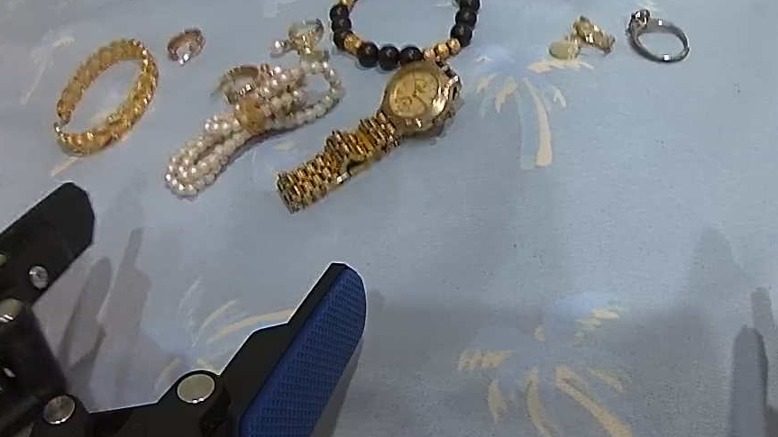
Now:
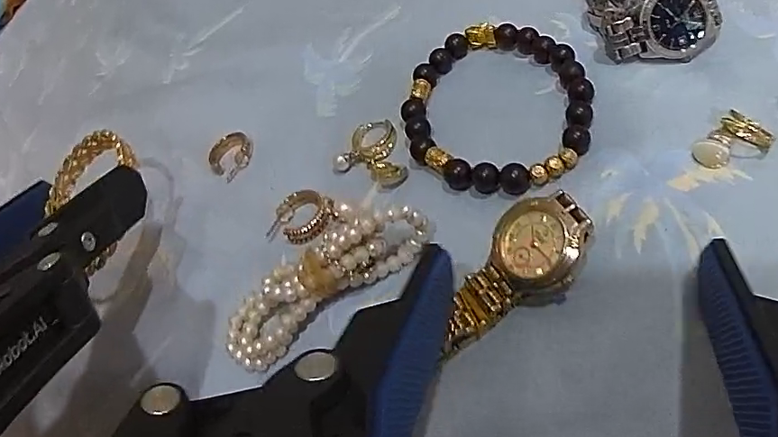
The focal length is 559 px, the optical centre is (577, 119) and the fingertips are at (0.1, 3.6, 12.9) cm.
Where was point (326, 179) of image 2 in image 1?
[264, 60]
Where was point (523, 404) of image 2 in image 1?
[394, 210]
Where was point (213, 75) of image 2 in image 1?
out of view
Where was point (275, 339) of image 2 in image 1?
[208, 165]
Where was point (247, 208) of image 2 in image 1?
[196, 81]
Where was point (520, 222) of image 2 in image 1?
[406, 79]
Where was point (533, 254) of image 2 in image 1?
[414, 101]
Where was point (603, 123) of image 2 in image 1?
[484, 27]
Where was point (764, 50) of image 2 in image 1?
out of view
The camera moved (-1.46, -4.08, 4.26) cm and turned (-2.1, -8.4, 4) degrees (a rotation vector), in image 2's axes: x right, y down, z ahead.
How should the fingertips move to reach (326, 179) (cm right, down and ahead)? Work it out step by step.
Same point in image 1: (264, 60)
Lens distortion: too large to triangulate
Depth by eye ≈ 16.1 cm
Right of the camera ≈ -7.8 cm
Down from the camera ≈ 1.9 cm
Offset = (right, down, depth) - fingertips = (-7.8, 1.9, 16.1) - (0.1, 3.6, 12.9) = (-7.9, -1.7, 3.2) cm
Would the fingertips close on that exact spot? no
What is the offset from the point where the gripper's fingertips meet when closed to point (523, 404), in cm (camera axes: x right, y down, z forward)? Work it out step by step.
Same point in image 1: (394, 210)
Lens distortion: too large to triangulate
Depth by eye ≈ 11.2 cm
Right of the camera ≈ -1.2 cm
Down from the camera ≈ 6.3 cm
Offset = (right, down, depth) - fingertips = (-1.2, 6.3, 11.2) - (0.1, 3.6, 12.9) = (-1.3, 2.7, -1.7) cm
Would the fingertips close on that exact spot? no
